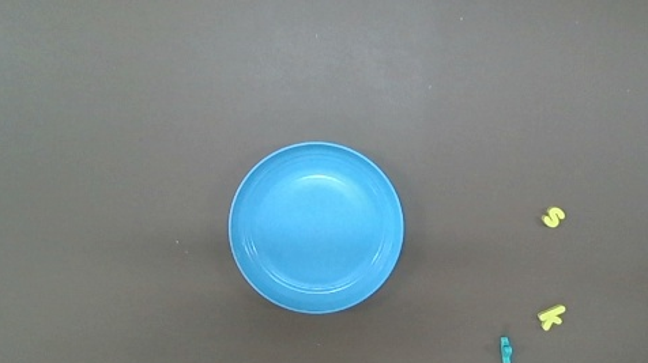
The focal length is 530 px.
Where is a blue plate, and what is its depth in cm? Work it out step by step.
Position in the image: (316, 215)
Edges: (229, 228), (403, 228)
Span in pixels = 403 - 229 = 174 px
True span: about 19.7 cm
Depth = focal length * true span / span in pixels = 530 * 19.7 / 174 = 60.0 cm
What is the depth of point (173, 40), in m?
0.595
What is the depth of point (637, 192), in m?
0.629
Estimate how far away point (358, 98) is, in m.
0.608
